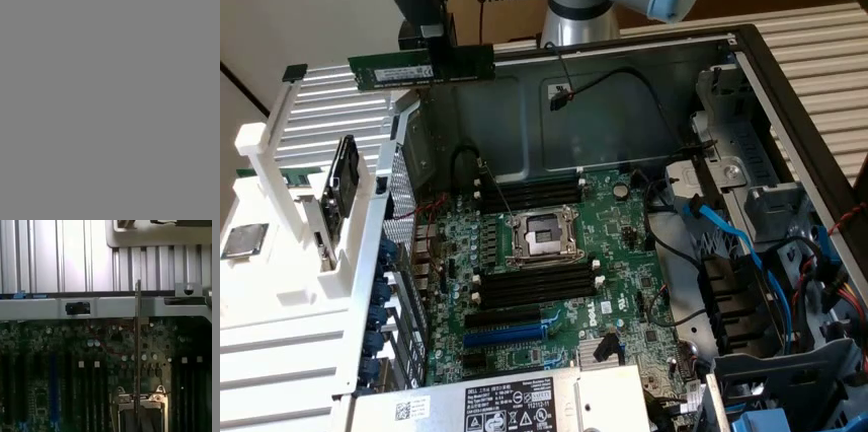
Camera distance of the surface at (x=95, y=312) in inches?
9.2 inches
Please report the distance between the lens and the surface at (x=1, y=326). Give it in inches.
15.2 inches
Which is nearest the camera out of the surface at (x=5, y=314) and the surface at (x=190, y=225)?
the surface at (x=5, y=314)
Tell me the distance from the viewpoint to the surface at (x=77, y=403). Give it in inches.
15.4 inches
